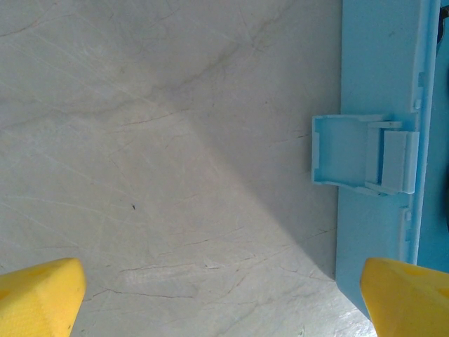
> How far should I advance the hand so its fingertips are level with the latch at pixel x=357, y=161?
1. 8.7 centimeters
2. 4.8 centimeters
1
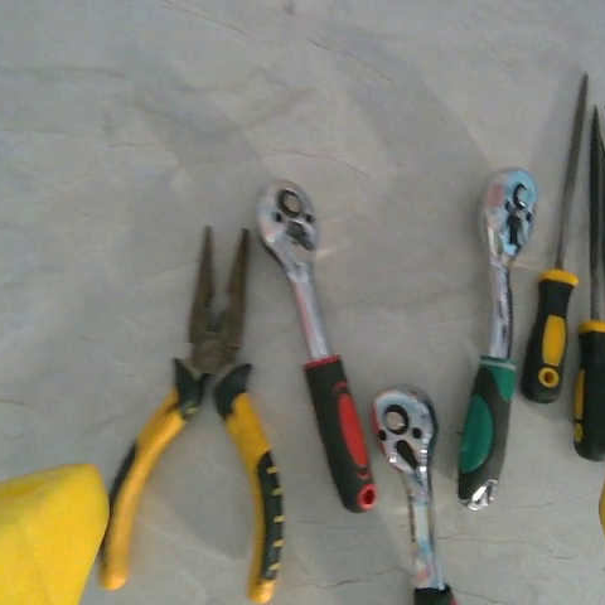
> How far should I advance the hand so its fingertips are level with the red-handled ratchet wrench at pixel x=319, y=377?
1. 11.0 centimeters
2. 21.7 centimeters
1
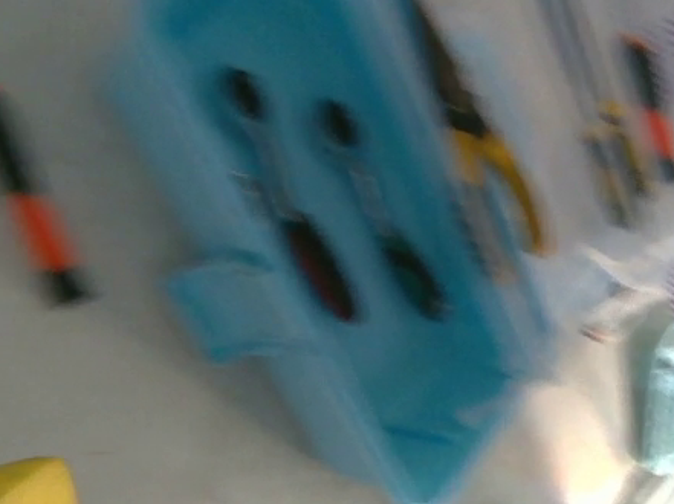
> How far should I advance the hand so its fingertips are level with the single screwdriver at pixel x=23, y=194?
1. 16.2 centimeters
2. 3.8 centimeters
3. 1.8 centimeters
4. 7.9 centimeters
1
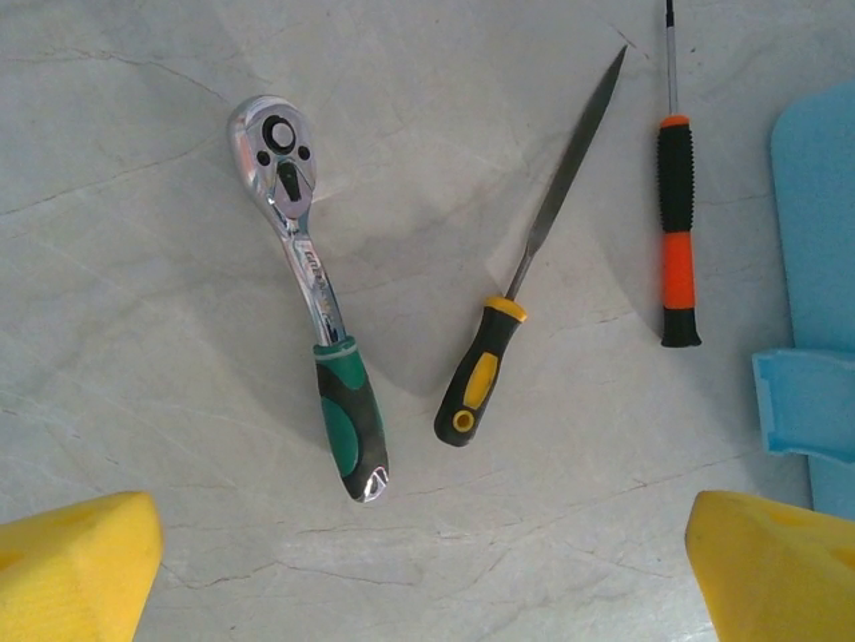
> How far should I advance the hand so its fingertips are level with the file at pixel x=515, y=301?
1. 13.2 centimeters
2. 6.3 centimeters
1
